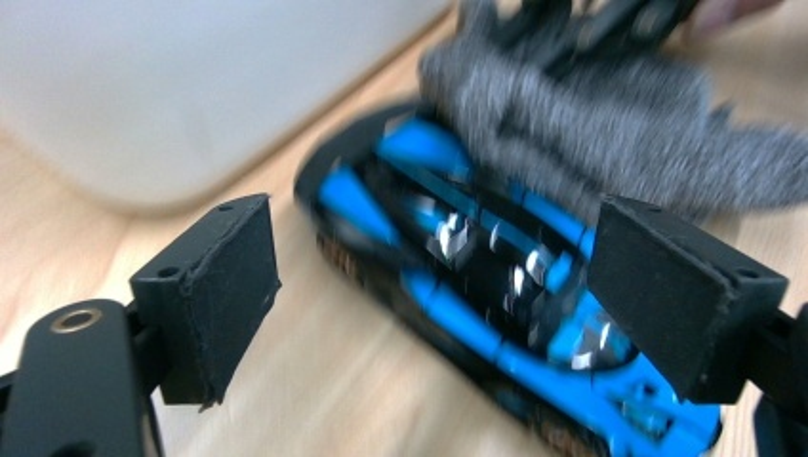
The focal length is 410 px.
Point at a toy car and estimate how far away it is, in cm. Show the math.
Position in the image: (467, 252)
Edge pixels: (456, 365), (578, 221)
Span in pixels = sqrt((578 - 456)^2 + (365 - 221)^2) = 189 px
True span: about 6.5 cm
Depth = focal length * true span / span in pixels = 410 * 6.5 / 189 = 14.1 cm
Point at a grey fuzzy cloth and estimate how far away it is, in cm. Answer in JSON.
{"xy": [612, 130], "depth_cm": 15.5}
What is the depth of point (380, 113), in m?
0.165
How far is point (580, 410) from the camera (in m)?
0.111
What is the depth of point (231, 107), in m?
0.148
